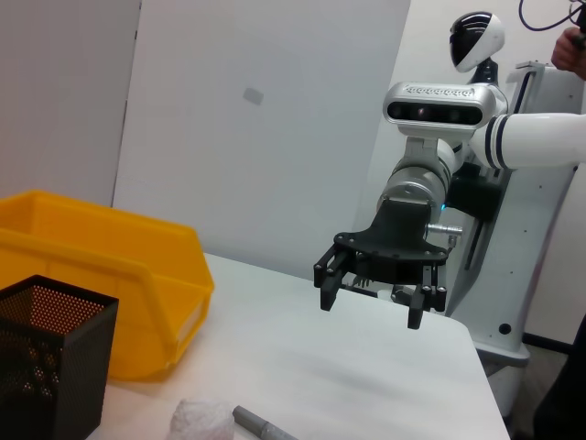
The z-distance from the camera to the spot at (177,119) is 900 mm.
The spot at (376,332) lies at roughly 741 mm from the camera.
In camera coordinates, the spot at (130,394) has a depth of 495 mm.
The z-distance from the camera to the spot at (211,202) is 926 mm.
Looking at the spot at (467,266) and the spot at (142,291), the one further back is the spot at (467,266).
